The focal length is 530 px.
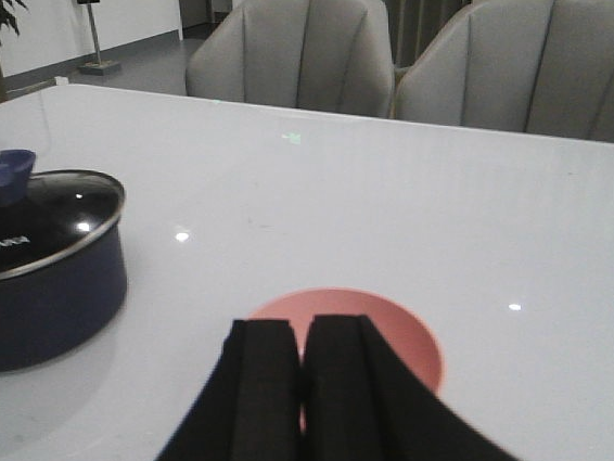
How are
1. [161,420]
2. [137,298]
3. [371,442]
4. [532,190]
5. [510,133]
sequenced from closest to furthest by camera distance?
1. [371,442]
2. [161,420]
3. [137,298]
4. [532,190]
5. [510,133]

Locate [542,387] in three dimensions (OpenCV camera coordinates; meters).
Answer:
(0.166, 0.111, 0.391)

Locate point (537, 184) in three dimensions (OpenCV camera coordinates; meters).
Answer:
(0.285, -0.057, 0.674)

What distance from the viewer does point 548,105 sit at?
3.458 feet

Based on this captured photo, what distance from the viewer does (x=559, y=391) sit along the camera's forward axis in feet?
1.272

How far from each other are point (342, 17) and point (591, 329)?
906mm

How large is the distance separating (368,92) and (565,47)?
1.226 ft

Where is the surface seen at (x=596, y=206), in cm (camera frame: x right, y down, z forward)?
(32.9, -2.8, 62.5)

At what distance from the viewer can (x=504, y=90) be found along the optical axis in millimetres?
1078

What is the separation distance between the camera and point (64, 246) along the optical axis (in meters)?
0.385

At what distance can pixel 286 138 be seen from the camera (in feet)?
2.716

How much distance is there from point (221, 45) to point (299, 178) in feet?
2.120

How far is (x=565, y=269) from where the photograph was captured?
51.8cm

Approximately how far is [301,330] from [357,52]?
0.865 metres

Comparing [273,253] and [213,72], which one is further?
[213,72]

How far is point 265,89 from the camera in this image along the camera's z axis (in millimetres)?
1256

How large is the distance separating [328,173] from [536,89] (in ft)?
1.920

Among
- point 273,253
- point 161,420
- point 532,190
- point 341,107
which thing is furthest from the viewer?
point 341,107

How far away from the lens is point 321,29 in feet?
3.901

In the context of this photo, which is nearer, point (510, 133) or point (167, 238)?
point (167, 238)

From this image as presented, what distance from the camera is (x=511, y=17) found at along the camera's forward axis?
3.458 feet

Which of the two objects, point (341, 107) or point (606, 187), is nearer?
point (606, 187)

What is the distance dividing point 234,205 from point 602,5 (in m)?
0.821
